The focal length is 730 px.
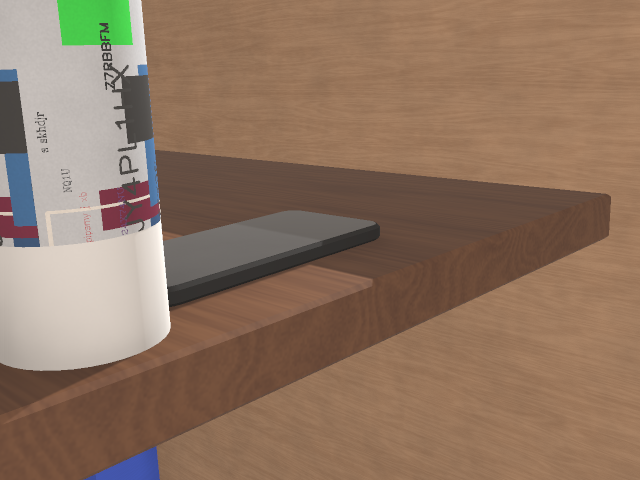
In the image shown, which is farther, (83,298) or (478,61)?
(478,61)

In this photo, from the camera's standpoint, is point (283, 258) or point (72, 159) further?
point (283, 258)

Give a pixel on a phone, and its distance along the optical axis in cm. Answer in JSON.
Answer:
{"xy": [256, 250], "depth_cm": 33.2}

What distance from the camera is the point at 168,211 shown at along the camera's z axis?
473 mm

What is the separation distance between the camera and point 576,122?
73.8 centimetres

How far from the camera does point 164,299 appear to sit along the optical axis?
0.829 feet

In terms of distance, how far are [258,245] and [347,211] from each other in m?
0.121

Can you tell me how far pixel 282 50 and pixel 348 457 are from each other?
23.46 inches

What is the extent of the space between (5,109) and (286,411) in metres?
1.003

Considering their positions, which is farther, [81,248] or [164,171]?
[164,171]

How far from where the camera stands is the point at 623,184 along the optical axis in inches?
28.25

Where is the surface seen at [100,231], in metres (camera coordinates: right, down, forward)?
(-0.067, -0.003, 0.223)

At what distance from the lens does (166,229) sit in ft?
1.380

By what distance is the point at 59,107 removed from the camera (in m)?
0.211

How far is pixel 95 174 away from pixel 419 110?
689 millimetres

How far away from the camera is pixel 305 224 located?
38.2 cm

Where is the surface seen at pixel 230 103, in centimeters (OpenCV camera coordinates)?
(-13.6, -20.7, 110.8)

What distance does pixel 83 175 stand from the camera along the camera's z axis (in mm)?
218
